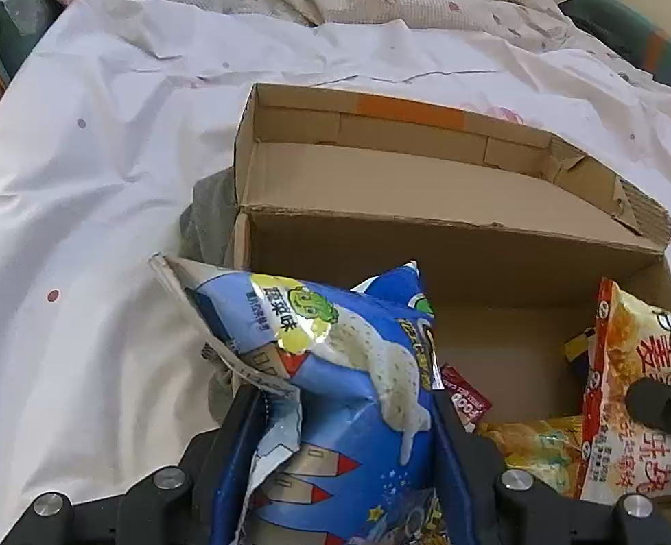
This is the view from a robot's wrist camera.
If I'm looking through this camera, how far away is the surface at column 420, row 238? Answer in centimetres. The depth is 20.4cm.
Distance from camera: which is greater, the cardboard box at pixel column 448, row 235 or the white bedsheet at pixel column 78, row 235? The white bedsheet, I'd say.
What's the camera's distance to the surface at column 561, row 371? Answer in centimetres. Somewhere near 28.7cm.
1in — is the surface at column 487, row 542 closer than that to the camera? No.
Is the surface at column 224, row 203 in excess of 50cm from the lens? No.
